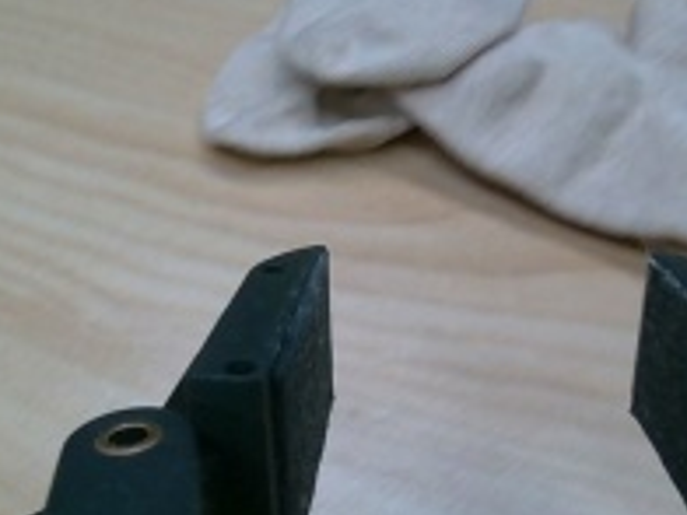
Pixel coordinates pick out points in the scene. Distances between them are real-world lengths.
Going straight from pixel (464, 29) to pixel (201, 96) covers three inches.
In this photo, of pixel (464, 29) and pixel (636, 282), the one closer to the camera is pixel (636, 282).
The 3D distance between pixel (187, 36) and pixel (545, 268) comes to six inches.
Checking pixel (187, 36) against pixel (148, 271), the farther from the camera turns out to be pixel (187, 36).
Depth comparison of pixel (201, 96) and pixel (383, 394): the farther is pixel (201, 96).
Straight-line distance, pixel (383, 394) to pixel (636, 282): three inches.
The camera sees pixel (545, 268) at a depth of seven inches.
